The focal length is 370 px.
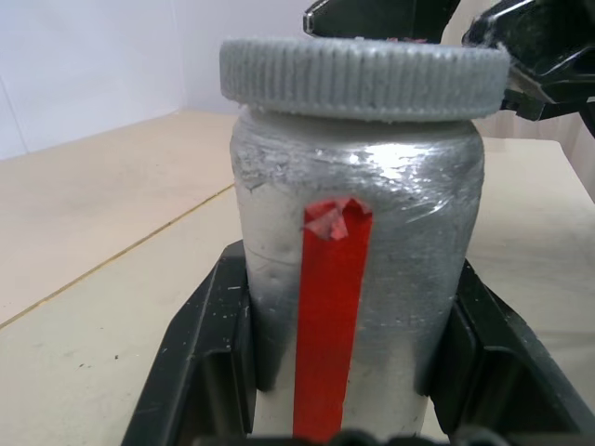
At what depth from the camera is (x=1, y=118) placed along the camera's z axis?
52.4 centimetres

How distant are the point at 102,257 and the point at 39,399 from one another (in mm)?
130

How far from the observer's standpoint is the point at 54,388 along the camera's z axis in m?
0.185

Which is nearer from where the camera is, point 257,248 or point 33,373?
point 257,248

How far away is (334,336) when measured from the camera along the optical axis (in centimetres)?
6.1

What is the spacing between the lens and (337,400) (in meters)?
0.067

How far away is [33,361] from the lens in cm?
20.2

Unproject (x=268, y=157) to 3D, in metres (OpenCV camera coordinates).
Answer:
(-0.005, -0.011, 0.058)

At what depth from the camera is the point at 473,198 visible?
0.060m

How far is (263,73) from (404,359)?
0.053m

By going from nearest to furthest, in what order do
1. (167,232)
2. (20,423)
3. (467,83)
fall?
(467,83)
(20,423)
(167,232)

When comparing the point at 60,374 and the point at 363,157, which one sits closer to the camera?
the point at 363,157

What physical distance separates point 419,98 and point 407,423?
64mm

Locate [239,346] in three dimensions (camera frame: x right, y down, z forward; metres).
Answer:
(-0.010, 0.020, 0.060)

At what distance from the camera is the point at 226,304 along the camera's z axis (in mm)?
65

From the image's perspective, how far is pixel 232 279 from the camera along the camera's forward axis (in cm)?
7.1

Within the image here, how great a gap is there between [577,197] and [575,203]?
0.65 inches

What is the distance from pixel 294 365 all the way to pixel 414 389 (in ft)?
0.079

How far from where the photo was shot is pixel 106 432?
164mm

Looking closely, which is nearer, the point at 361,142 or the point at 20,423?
the point at 361,142

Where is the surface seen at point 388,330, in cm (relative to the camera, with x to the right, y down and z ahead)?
(1.5, 1.8, 6.1)

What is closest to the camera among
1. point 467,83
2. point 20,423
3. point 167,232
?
point 467,83

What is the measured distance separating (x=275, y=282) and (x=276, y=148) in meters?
0.022
